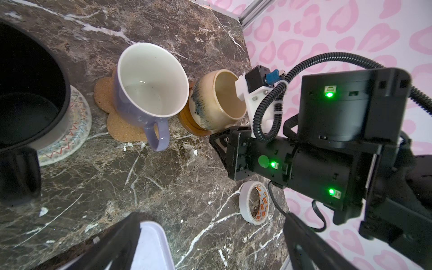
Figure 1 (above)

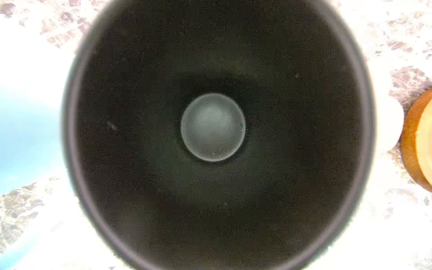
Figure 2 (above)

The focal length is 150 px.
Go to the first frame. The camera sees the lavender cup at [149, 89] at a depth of 265 millimeters.
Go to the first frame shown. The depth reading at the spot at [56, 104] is 179 millimeters.
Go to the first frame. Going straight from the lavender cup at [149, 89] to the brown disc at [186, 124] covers 87 millimeters.
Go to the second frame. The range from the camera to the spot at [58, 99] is 142 millimeters.
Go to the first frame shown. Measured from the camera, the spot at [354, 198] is 130 millimeters away.
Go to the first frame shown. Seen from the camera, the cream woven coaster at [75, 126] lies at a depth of 196 millimeters.
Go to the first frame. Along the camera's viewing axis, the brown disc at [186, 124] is 295 millimeters out.
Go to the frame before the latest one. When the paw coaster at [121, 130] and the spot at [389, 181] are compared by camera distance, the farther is the paw coaster at [121, 130].
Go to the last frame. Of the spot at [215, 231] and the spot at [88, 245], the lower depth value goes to the spot at [215, 231].
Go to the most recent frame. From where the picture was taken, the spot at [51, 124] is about 142 millimeters away.
